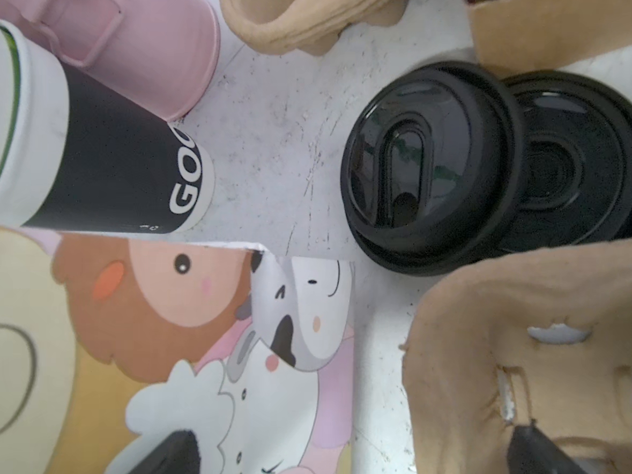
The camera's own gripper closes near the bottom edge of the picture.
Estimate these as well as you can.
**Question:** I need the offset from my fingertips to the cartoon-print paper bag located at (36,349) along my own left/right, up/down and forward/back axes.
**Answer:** 5.7 cm to the left, 4.3 cm up and 1.3 cm back

